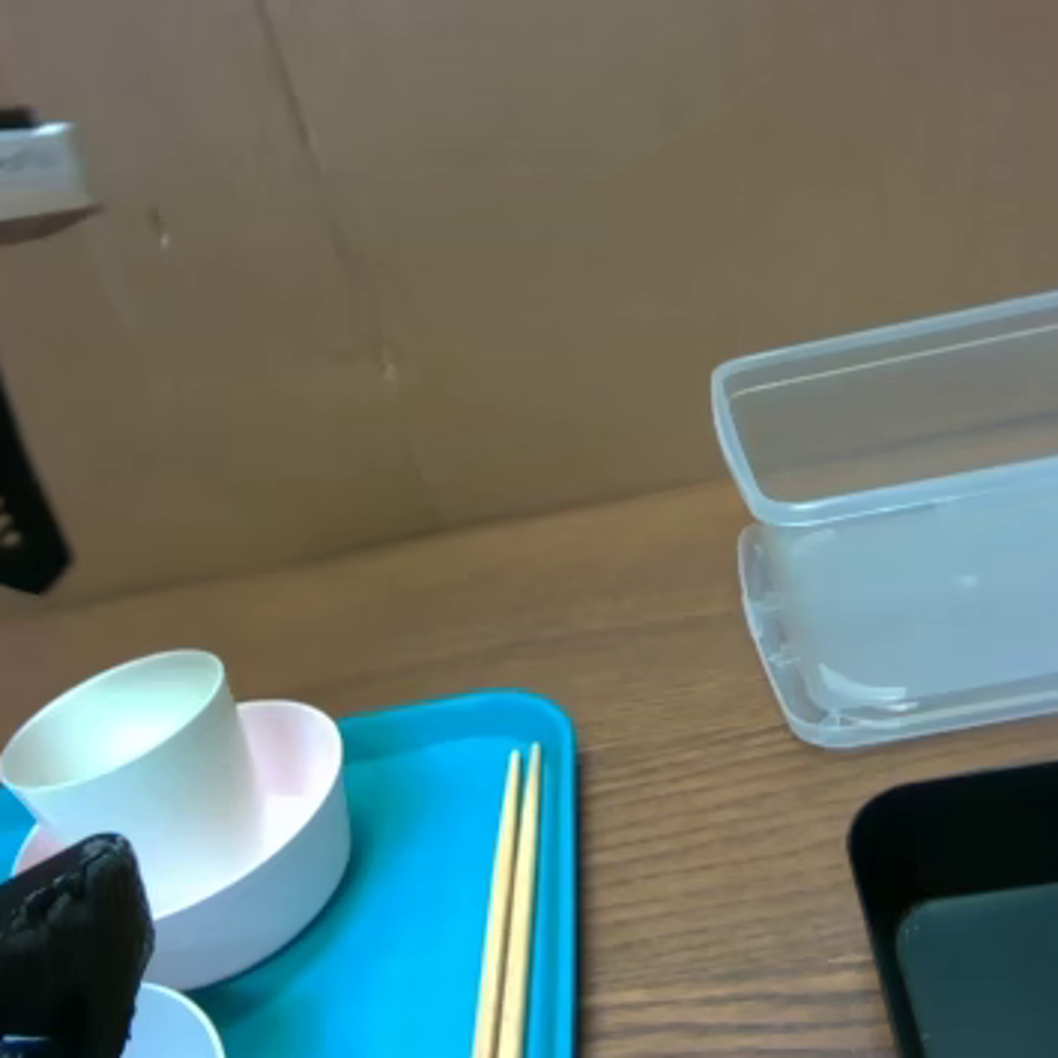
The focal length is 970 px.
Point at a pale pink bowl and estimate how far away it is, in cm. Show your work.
Pixel: (231, 927)
Opposite edges: (210, 980), (323, 716)
Size in the image = √((323 - 210)² + (980 - 716)²) = 287 px
Real size ≈ 9.8 cm
Depth = focal length · real size / size in the image = 970 · 9.8 / 287 = 33.1 cm
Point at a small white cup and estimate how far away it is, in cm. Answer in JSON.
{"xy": [118, 781], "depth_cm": 30.7}
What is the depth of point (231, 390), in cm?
61.1
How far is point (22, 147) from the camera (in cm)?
26.5
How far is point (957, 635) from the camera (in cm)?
37.6
